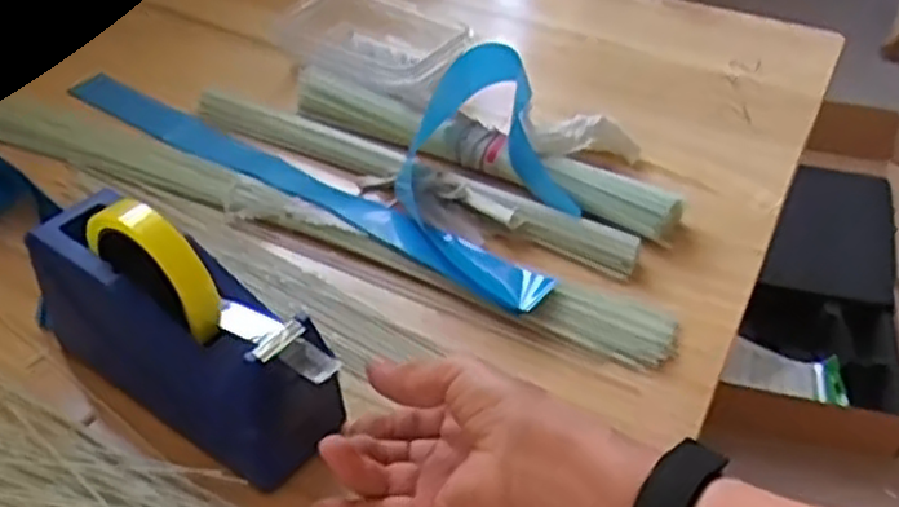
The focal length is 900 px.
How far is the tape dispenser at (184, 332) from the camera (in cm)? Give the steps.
Endpoints: (40, 223), (338, 432)
Physical span ≈ 21.8 cm
Span in the image = √((338 − 40)² + (432 − 223)²) = 364 px
Distance = focal length × physical span / span in the image = 900 × 21.8 / 364 = 53.9 cm
